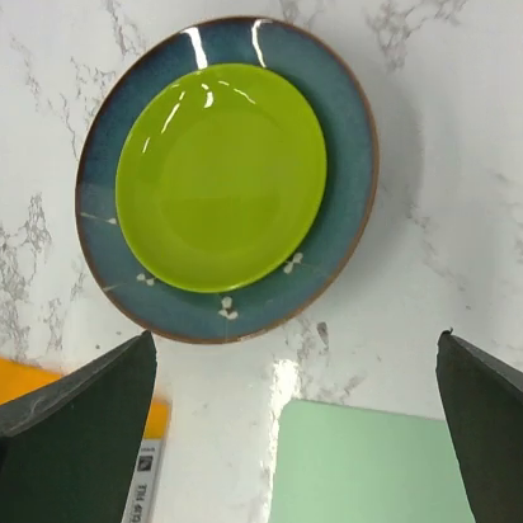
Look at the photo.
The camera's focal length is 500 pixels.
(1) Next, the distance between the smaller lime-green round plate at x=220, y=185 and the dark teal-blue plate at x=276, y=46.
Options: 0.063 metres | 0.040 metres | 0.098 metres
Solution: 0.098 metres
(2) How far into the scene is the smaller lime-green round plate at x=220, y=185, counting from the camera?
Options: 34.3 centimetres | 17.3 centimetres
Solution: 34.3 centimetres
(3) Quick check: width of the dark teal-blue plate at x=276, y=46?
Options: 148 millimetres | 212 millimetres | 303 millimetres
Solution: 212 millimetres
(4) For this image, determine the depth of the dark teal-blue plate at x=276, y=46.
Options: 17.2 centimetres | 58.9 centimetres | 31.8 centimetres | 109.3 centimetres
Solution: 31.8 centimetres
